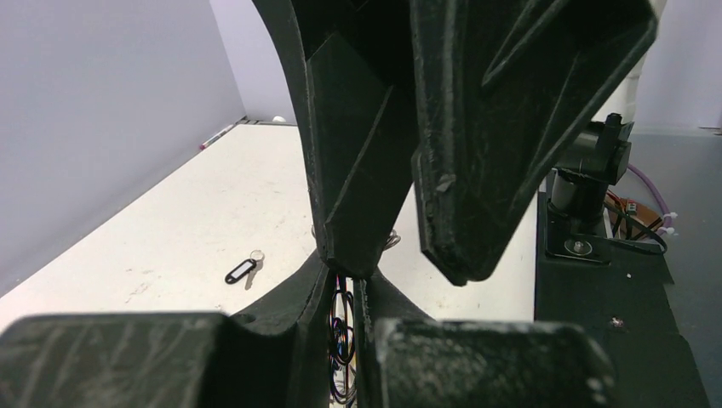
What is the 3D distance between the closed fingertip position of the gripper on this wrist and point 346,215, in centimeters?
5.0

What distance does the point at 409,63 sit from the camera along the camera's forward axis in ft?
0.412

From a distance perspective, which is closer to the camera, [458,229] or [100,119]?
[458,229]

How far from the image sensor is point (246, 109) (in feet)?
3.321

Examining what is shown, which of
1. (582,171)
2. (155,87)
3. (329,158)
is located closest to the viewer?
(329,158)

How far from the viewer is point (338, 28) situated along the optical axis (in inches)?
4.33

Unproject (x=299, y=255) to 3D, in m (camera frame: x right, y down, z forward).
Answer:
(-0.084, 0.066, 0.518)

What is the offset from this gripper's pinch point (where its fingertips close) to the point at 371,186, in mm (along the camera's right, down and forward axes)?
(9, -23, -41)

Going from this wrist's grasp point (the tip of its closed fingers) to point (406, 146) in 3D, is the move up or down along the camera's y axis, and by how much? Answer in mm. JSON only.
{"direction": "up", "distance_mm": 37}

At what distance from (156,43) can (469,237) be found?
2.871ft

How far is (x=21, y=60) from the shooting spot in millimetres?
548

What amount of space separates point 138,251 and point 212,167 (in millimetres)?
253

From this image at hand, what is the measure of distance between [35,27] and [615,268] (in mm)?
873

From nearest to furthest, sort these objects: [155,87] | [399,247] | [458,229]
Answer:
[458,229], [399,247], [155,87]

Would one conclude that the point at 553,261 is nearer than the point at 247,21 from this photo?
Yes

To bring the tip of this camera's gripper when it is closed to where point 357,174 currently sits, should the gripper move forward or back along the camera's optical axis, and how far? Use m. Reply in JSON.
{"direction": "back", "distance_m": 0.044}

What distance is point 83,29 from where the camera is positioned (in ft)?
2.027

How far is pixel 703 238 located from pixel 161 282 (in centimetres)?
70.3

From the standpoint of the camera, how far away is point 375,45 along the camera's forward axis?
4.64 inches

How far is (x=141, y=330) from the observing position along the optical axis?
0.107ft

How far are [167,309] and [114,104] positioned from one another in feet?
1.461

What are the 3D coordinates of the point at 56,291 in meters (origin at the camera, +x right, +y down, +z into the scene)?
(-0.435, 0.120, 0.524)

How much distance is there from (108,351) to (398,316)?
5.5 cm

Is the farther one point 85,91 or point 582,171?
point 85,91

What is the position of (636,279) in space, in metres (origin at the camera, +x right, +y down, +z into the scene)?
(0.309, 0.079, 0.406)

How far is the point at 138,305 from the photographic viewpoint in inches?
18.94

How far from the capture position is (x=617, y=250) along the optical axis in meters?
0.441
